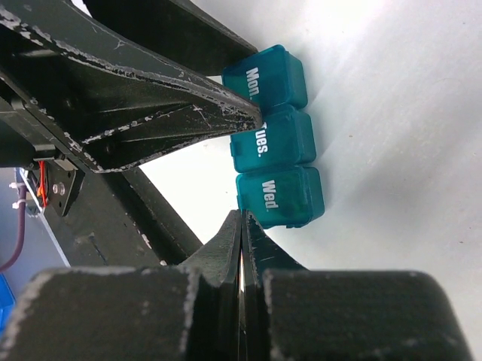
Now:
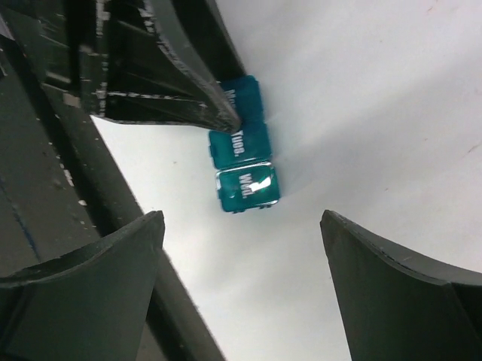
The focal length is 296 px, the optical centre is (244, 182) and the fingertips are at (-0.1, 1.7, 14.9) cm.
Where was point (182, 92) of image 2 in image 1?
[164, 105]
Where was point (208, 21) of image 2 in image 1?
[170, 10]
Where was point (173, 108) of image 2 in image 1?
[175, 128]
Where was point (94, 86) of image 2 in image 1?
[63, 140]
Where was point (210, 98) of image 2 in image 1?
[195, 94]
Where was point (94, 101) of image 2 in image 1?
[80, 157]
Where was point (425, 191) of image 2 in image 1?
out of view
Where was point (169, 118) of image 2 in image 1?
[175, 141]
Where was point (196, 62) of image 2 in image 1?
[146, 58]
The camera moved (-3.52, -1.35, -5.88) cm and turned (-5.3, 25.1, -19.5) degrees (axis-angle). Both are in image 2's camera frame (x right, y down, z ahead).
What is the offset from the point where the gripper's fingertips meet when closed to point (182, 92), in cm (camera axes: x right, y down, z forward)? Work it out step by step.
In image 1: (164, 105)
Lens distortion: small
Without the rotation = (164, 105) rotated by (5.3, -25.1, 19.5) degrees = (39, -2)
Shift in x = 39 − 182 = -143 px
Pixels from centre = 39 − 244 = -205 px
Depth = (focal length × move right − pixels from centre × move ahead) / shift = (296 × (-3.52) − (-205) × (-5.88)) / (-143) = (-1041.92 − 1205.4) / (-143) = -2247.32 / (-143) = 15.7 cm
Right of the camera = (x − centre x) × depth / focal length = (182 − 244) × 15.7 / 296 = -3.3 cm
Down from the camera = (y − centre y) × depth / focal length = (92 − 182) × 15.7 / 296 = -4.8 cm
Offset = (right, down, depth) − fingertips = (-3.3, -4.8, 15.7) − (-0.1, 1.7, 14.9) = (-3.2, -6.5, 0.8) cm
Between the fingers? no
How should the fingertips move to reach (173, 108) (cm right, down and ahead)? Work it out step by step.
In image 1: (175, 128)
Lens distortion: small
Without the rotation = (175, 128) rotated by (5.3, -25.1, 19.5) degrees = (46, 33)
Shift in x = 46 − 173 = -127 px
Pixels from centre = 46 − 244 = -198 px
Depth = (focal length × move right − pixels from centre × move ahead) / shift = (296 × (-3.52) − (-198) × (-5.88)) / (-127) = (-1041.92 − 1164.24) / (-127) = -2206.16 / (-127) = 17.4 cm
Right of the camera = (x − centre x) × depth / focal length = (173 − 244) × 17.4 / 296 = -4.2 cm
Down from the camera = (y − centre y) × depth / focal length = (108 − 182) × 17.4 / 296 = -4.3 cm
Offset = (right, down, depth) − fingertips = (-4.2, -4.3, 17.4) − (-0.1, 1.7, 14.9) = (-4.1, -6.0, 2.5) cm
Between the fingers? no
